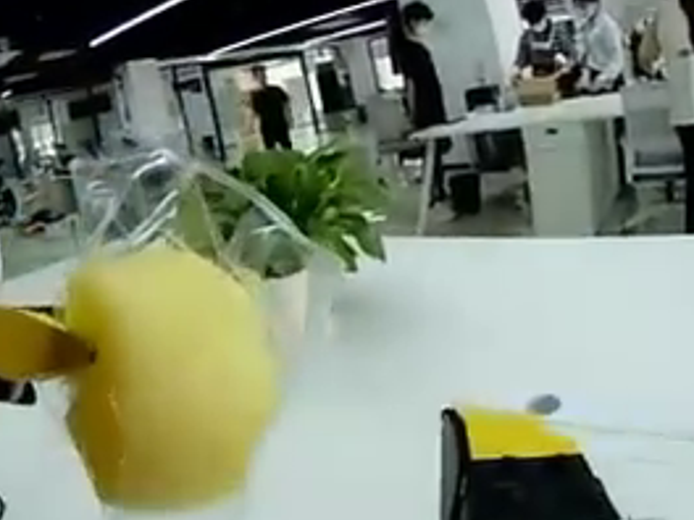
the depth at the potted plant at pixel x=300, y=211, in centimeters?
about 82.5 centimeters

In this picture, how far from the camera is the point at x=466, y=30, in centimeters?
about 501.8 centimeters

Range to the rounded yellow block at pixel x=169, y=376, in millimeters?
about 133 millimeters

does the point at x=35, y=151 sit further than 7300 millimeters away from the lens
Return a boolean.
false

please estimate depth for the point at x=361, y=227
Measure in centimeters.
about 88.9 centimeters

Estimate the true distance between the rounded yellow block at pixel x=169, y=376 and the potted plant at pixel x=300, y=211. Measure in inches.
about 27.5 inches

